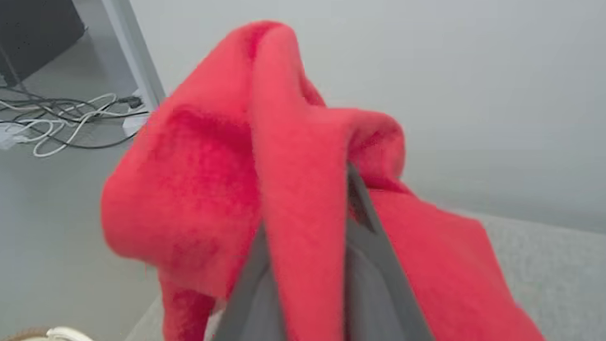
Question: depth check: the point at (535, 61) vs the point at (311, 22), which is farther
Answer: The point at (311, 22)

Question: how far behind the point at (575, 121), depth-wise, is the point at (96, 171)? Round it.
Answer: 0.61 m

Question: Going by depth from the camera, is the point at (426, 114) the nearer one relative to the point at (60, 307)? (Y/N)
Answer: Y

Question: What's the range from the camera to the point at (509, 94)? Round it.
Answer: 0.47 m

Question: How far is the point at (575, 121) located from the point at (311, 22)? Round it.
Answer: 0.35 m

